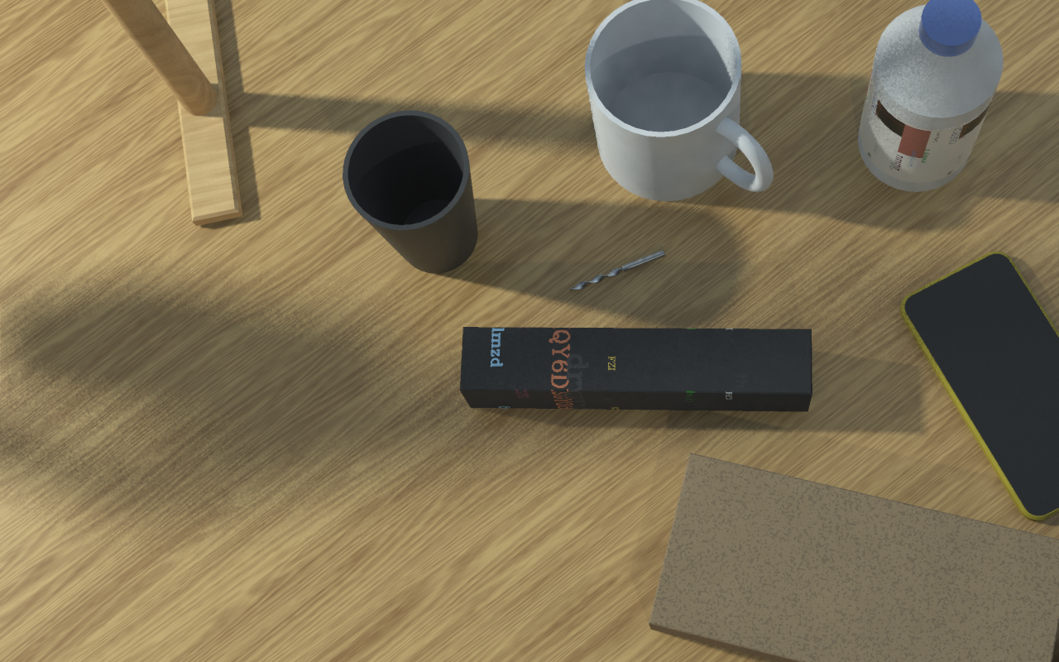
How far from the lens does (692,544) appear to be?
881 millimetres

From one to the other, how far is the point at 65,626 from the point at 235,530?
0.11 metres

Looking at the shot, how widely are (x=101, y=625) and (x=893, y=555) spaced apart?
45.6 centimetres

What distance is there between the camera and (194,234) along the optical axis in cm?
100.4

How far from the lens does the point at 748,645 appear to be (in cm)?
86.3

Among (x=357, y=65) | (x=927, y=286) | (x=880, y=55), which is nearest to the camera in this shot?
(x=880, y=55)

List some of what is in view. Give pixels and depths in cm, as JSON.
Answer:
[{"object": "cup", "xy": [414, 188], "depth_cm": 96.9}, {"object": "box", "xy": [637, 368], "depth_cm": 90.3}]

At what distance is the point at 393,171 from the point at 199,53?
0.18m

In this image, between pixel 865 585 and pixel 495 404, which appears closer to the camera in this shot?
pixel 865 585

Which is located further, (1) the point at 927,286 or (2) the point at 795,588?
(1) the point at 927,286

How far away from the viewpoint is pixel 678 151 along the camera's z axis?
90.1 cm

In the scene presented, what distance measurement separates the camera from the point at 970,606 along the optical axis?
0.86 metres

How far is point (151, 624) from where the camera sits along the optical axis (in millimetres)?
938

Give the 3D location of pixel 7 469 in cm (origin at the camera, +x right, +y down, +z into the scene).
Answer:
(-31.6, 8.4, 97.4)

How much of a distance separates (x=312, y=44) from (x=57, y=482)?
0.32 m

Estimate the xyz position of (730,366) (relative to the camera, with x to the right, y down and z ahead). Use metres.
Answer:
(0.112, 0.020, 0.897)

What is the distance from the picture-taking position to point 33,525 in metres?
0.96

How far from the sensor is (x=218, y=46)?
1030mm
